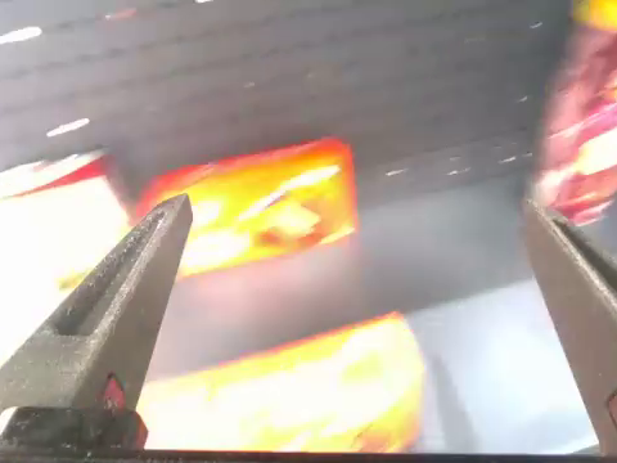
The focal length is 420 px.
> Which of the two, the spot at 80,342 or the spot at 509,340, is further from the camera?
The spot at 509,340
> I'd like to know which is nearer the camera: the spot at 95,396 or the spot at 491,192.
The spot at 95,396
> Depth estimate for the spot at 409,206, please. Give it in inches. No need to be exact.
~19 inches
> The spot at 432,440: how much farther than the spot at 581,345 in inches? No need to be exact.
~8 inches
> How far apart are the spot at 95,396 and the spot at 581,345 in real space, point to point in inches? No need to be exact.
~4 inches
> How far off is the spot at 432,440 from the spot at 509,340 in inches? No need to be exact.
~4 inches
